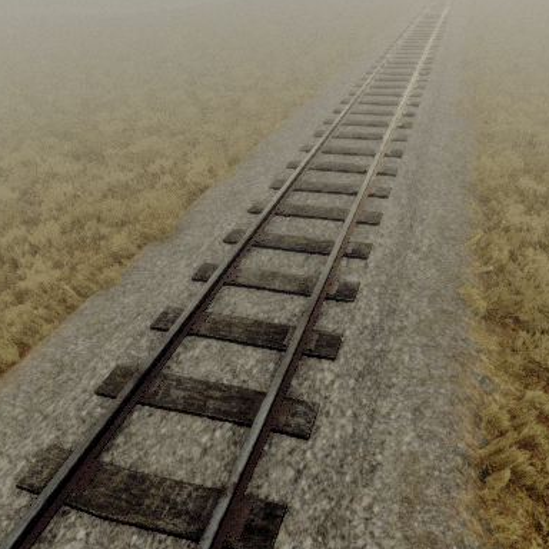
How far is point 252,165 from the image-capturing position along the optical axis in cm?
1107

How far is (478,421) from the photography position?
5.01 metres

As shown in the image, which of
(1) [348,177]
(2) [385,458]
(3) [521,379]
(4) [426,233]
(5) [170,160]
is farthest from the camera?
(5) [170,160]

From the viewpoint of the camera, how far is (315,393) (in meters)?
5.17

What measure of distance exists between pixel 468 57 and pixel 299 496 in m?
19.5

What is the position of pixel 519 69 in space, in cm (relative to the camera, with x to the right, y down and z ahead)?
(1087, -912, 1841)

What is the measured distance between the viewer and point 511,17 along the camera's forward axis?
98.0 feet

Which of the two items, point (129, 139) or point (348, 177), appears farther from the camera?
point (129, 139)

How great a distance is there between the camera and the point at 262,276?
6950 millimetres

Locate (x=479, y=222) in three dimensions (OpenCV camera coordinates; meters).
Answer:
(3.99, -1.03, 8.41)

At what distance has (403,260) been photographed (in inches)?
284

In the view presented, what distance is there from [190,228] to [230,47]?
21571mm

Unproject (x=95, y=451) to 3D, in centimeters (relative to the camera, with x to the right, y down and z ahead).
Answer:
(-171, 168, 487)

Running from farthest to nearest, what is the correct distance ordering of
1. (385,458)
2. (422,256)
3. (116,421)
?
1. (422,256)
2. (116,421)
3. (385,458)

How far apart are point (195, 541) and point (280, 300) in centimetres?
313

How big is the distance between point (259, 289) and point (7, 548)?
3801 millimetres

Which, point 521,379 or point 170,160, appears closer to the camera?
point 521,379

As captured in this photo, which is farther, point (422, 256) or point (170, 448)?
point (422, 256)

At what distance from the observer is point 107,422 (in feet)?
16.3

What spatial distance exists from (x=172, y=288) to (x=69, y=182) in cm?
546

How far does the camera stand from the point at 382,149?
33.5ft

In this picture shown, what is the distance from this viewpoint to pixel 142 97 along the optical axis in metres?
17.1
